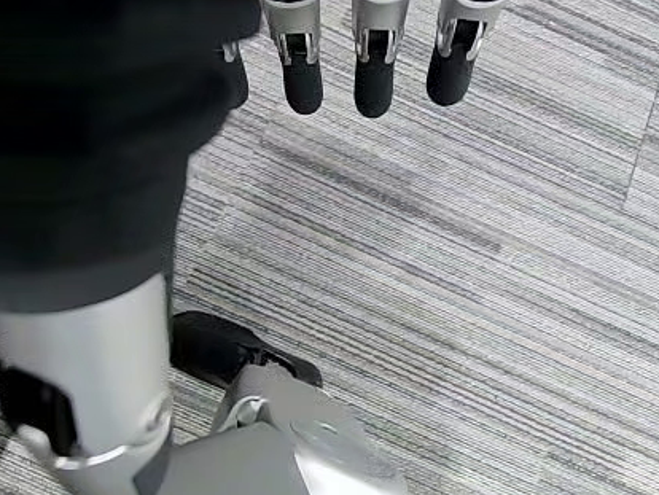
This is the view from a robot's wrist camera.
- Depth estimate for the surface at (163,172), please.
- around 6.2 cm
- Next, the distance between the surface at (163,172) and the surface at (549,459).
- around 59.4 cm
- If you stretched a string from the surface at (214,193) straight to the surface at (432,153), how long would it be?
- around 25.8 cm
- How far is the surface at (449,177) located from the surface at (578,132)?
- around 17.8 cm
